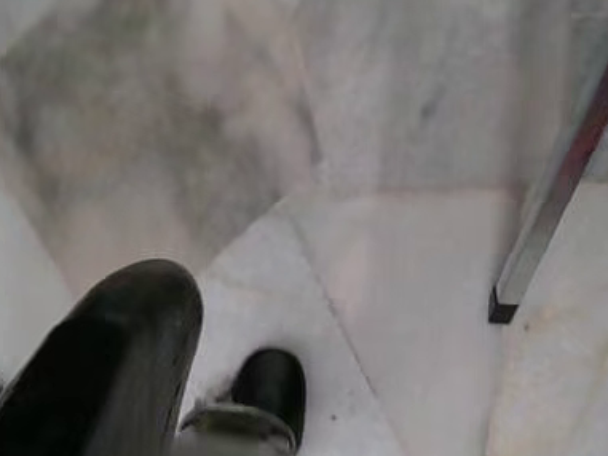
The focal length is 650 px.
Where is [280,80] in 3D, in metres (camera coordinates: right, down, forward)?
(-0.024, -0.148, 0.654)

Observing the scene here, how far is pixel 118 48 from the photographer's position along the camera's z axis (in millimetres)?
664

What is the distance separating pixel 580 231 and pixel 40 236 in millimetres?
540

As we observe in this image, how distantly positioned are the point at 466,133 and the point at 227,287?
28.4 centimetres

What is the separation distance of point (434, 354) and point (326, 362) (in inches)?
4.22

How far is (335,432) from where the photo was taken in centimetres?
61.6

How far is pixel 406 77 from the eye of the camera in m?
0.650

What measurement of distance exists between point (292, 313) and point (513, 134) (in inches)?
11.11

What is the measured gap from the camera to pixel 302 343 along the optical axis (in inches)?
24.67

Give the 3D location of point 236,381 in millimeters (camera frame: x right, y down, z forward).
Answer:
(-66, 151, 617)

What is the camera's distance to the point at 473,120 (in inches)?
25.31

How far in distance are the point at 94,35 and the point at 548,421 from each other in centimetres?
59.8

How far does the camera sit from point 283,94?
25.68 inches

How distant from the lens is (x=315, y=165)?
0.644 m

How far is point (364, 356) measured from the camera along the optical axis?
24.52 inches

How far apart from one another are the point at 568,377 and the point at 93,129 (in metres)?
0.536

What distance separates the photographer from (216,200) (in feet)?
2.114

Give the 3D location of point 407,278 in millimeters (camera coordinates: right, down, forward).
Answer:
(103, 50, 629)
